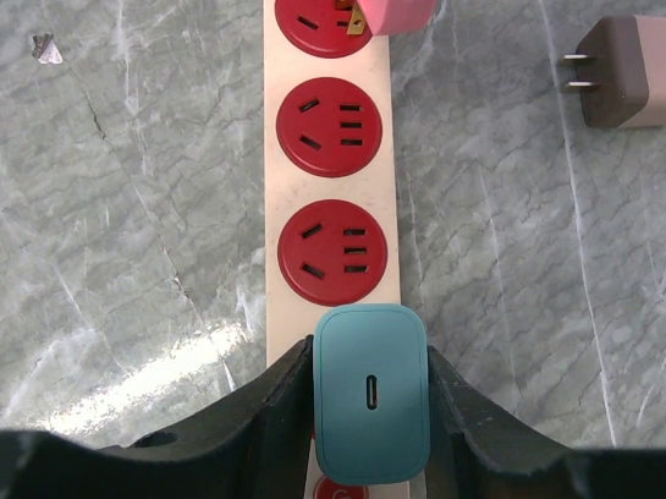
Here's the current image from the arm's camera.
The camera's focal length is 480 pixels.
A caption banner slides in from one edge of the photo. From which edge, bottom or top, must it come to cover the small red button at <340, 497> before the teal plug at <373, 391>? bottom
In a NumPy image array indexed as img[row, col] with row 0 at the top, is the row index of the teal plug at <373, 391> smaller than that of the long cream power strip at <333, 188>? no
